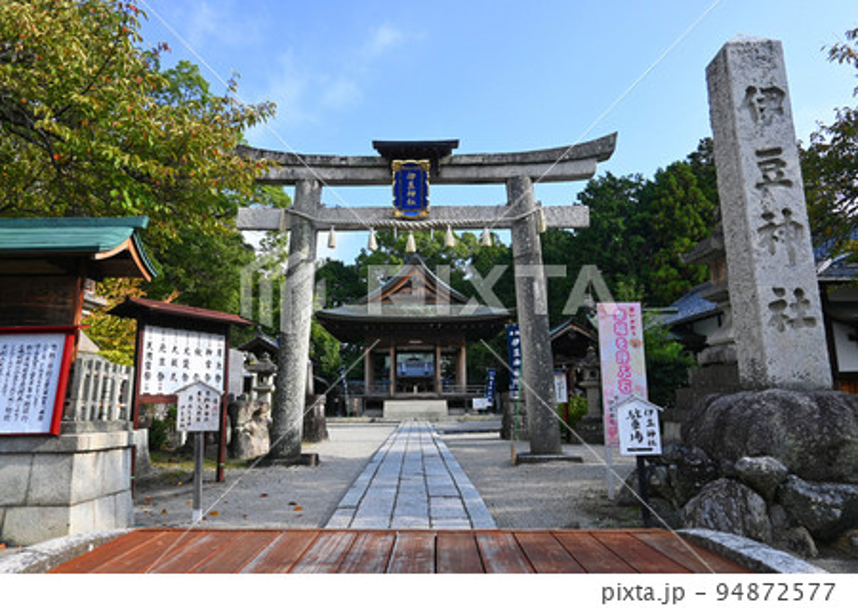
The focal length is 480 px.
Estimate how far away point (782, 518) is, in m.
3.902
